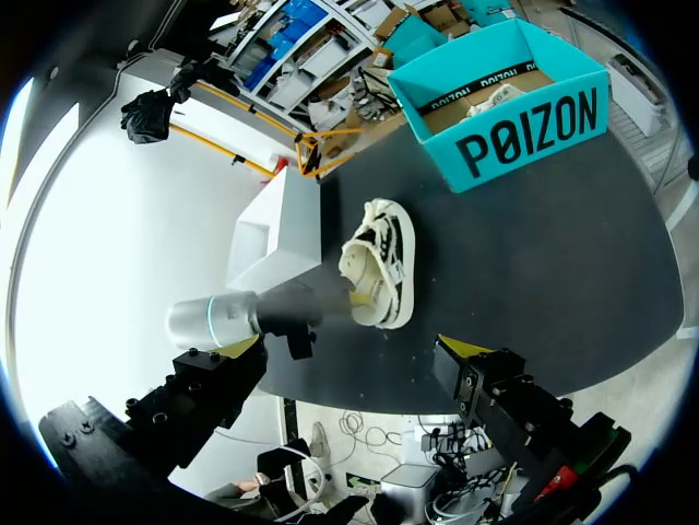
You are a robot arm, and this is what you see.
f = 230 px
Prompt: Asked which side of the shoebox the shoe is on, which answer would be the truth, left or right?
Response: left

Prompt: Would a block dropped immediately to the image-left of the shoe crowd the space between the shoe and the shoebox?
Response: no

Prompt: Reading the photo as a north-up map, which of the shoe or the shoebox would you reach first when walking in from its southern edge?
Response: the shoe

